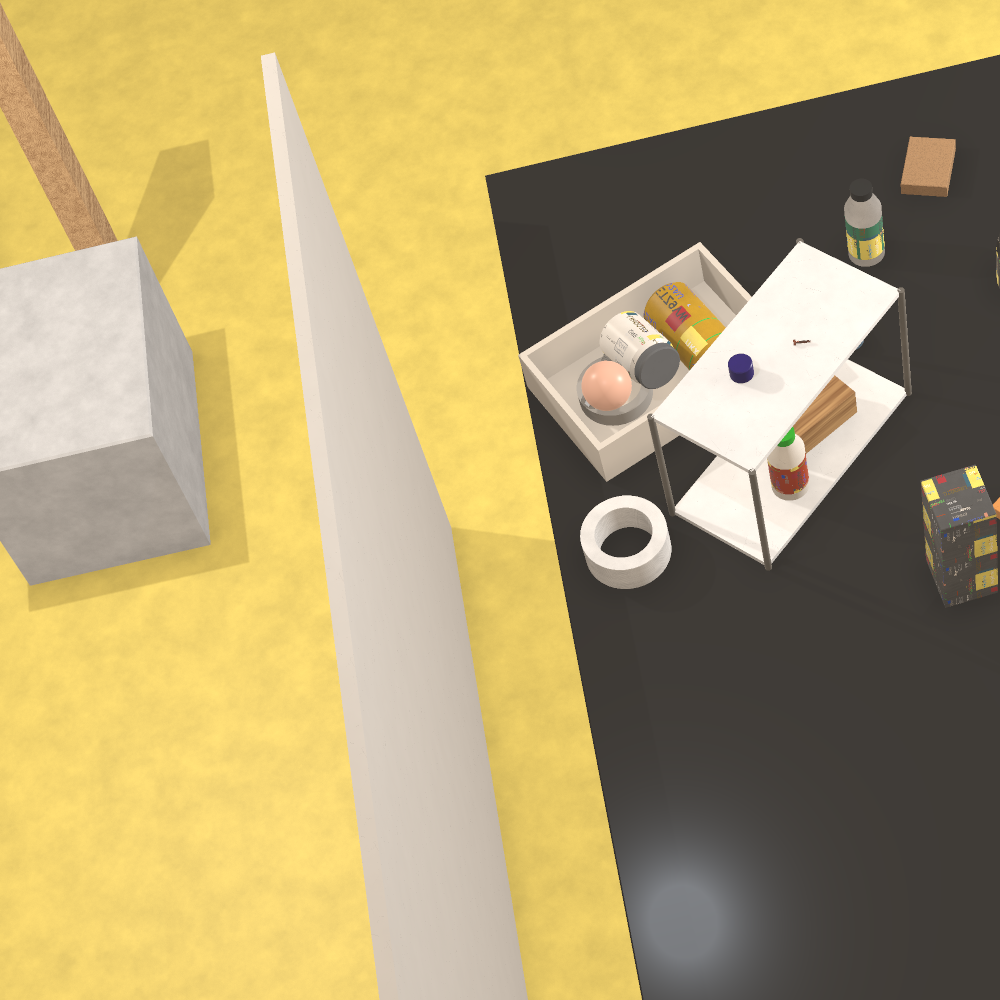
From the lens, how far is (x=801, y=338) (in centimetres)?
305.1

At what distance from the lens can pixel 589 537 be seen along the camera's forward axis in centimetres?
316.1

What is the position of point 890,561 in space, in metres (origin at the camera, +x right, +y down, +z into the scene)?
(0.498, 0.078, 3.117)

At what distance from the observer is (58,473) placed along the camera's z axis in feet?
13.722

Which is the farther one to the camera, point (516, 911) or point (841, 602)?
point (516, 911)

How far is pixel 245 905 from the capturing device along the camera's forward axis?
13.213 ft

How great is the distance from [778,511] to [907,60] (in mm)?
1850

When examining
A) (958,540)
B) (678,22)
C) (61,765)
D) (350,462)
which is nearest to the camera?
(958,540)

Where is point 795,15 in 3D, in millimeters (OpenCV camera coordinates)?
(589, -966, 4869)

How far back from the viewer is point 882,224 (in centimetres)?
332.9

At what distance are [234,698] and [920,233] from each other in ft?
5.016

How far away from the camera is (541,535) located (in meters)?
4.314

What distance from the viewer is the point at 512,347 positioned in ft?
14.926

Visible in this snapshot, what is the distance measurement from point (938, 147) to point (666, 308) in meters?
0.476

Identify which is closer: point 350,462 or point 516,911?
point 350,462

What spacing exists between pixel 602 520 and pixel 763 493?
21.5 cm

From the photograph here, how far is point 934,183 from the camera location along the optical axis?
11.167ft
